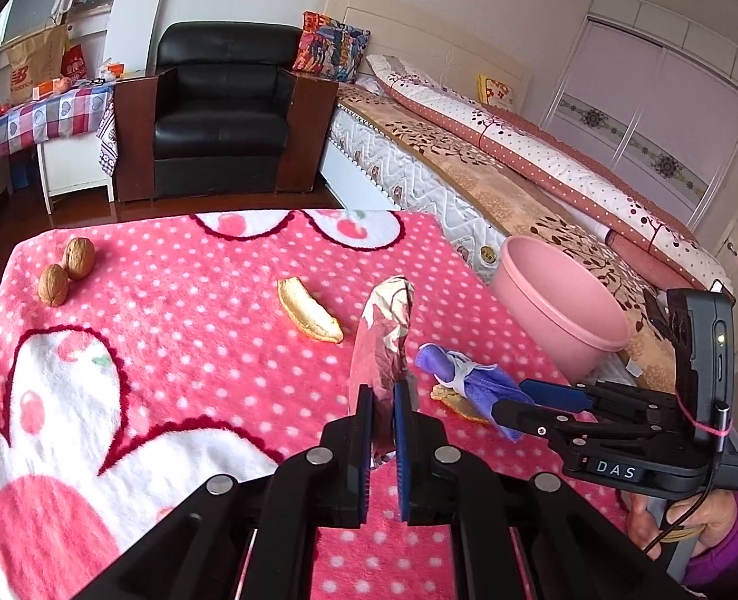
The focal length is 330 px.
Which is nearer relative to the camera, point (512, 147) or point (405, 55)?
point (512, 147)

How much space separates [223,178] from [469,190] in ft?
3.248

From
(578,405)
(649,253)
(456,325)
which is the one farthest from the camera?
(649,253)

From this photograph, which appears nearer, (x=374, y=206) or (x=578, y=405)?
(x=578, y=405)

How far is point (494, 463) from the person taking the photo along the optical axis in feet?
0.650

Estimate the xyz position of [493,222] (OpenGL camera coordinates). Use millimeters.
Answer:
(260, 165, -633)

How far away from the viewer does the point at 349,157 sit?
1.161 m

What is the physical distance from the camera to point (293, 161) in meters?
1.275

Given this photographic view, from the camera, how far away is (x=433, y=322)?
29.4cm

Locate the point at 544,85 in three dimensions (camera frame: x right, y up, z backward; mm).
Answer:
(1542, 1948, -2130)

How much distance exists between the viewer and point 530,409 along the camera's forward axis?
0.170 meters

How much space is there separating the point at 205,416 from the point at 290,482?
5.52 inches

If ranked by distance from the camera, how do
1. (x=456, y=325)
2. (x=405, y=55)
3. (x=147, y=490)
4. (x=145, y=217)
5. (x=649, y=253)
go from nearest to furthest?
(x=147, y=490) → (x=456, y=325) → (x=649, y=253) → (x=145, y=217) → (x=405, y=55)

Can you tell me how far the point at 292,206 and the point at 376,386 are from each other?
1303mm

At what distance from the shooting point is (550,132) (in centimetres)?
248.9

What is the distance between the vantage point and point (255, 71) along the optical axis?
1.239m

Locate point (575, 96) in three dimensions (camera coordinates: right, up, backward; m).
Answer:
(1.896, 1.930, -2.122)

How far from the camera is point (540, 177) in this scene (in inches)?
29.66

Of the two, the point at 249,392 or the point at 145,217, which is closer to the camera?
the point at 249,392

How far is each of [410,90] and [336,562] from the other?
146.7 cm

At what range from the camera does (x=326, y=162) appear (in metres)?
1.345

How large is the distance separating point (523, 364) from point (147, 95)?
1.340m

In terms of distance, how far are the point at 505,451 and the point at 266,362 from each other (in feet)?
0.610
